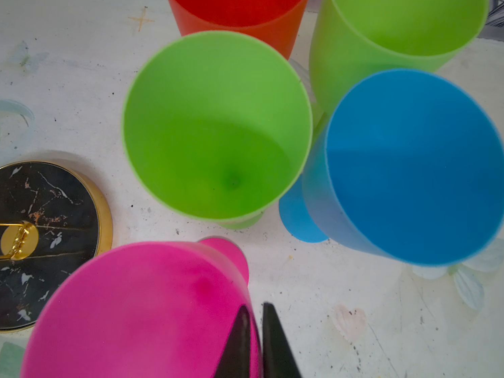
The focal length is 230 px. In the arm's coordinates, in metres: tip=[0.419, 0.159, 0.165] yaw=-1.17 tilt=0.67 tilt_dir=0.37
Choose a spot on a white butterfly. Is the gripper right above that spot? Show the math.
White butterfly: pixel (20, 58)
Where the gripper would land: (250, 268)
Error right in the image ≈ -0.285 m
Error up in the image ≈ 0.238 m
Image right, in the arm's axes = (cos(yaw), sin(yaw)) = (cos(-1.17), sin(-1.17)) = (0.390, -0.921)
Image up, in the arm's axes = (-sin(yaw), cos(yaw)) = (0.921, 0.390)
Move = error right × image right + error up × image up = -0.285 × (0.390, -0.921) + 0.238 × (0.921, 0.390) = (0.108, 0.355) m
New position = tip + move = (0.419, 0.159) + (0.108, 0.355) = (0.527, 0.514) m
Length of the move = √(0.108² + 0.355²) = 0.371 m
Lined up (within 0.02 m)? 0.371 ≥ 0.02, so no
